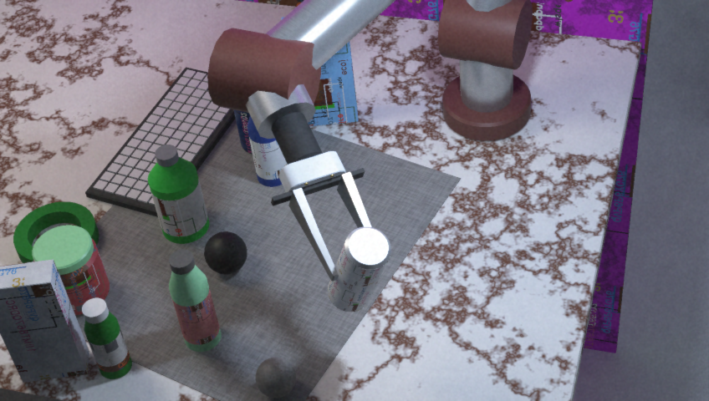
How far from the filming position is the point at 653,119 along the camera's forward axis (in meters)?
3.007

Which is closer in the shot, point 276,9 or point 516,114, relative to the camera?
point 516,114

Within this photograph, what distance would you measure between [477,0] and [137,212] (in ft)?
1.877

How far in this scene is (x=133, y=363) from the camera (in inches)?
62.75

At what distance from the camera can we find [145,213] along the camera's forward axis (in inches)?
70.08

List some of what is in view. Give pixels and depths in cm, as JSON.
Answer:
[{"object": "ball", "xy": [225, 252], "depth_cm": 164.6}, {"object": "jar", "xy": [74, 263], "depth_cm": 159.3}]

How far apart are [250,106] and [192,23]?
0.631 m

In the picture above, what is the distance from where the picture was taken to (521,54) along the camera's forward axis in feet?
5.775

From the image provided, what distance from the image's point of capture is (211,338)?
158.7 cm

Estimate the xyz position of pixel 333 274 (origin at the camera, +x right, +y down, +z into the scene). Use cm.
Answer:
(-2.5, 8.5, 142.5)

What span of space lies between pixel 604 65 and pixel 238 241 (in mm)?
661

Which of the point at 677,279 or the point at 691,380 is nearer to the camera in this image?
the point at 691,380

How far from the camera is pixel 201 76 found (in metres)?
1.964

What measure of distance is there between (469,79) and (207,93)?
0.421m

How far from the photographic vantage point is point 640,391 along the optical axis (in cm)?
245.7

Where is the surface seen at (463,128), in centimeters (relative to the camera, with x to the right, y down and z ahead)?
(16.1, -10.7, 182.2)

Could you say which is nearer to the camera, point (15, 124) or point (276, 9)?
point (15, 124)

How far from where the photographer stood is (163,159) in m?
1.645
